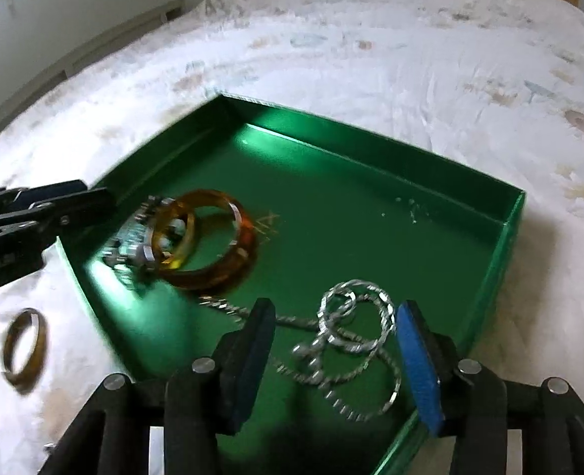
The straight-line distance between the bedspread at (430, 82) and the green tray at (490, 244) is 25.0 cm.
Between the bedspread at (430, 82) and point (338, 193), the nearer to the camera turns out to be point (338, 193).
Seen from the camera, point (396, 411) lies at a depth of 12.6 cm.
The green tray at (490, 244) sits 17.2 cm from the camera.
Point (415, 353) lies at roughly 9.1 cm from the camera.
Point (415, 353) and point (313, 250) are 11.3 cm apart.
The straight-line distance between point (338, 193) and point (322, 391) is 13.9 cm.
